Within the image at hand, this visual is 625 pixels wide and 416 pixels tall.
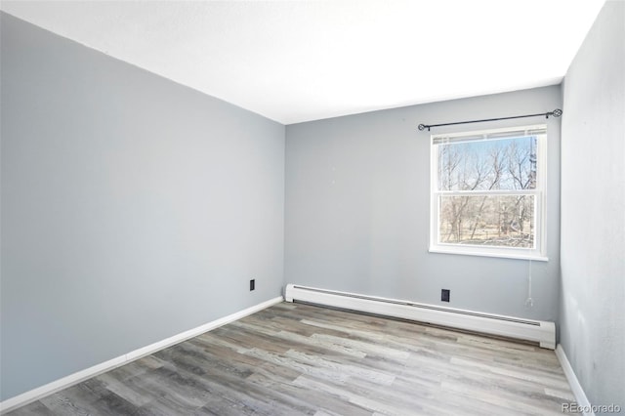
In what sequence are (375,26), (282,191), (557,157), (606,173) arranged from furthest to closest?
(282,191) > (557,157) > (375,26) > (606,173)

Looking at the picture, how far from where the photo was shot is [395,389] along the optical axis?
210 centimetres

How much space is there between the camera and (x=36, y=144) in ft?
6.48

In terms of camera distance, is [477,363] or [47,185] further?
[477,363]

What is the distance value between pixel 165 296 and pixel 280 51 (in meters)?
2.22

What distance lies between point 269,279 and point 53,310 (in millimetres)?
2248

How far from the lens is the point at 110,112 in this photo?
235cm

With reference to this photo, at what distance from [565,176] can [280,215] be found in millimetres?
2974

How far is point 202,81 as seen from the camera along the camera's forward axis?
9.26ft

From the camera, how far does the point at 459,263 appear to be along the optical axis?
3.19 meters

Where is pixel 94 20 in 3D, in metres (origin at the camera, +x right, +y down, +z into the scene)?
(-1.32, -1.13, 1.91)

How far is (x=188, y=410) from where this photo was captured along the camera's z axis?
188 centimetres

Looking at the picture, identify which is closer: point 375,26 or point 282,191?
point 375,26

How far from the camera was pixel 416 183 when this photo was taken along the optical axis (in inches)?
133

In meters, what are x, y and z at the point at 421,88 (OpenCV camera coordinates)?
(1.01, -1.11, 2.94)

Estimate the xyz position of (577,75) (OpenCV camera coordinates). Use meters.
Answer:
(1.85, -0.93, 2.21)

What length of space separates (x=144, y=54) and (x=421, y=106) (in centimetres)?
262

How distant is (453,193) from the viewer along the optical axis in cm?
329

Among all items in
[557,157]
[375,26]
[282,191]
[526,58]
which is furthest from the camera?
[282,191]

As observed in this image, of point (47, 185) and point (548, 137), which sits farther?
point (548, 137)

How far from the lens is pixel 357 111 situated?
12.0 ft

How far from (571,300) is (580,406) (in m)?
0.73

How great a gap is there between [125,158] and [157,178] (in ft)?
0.98
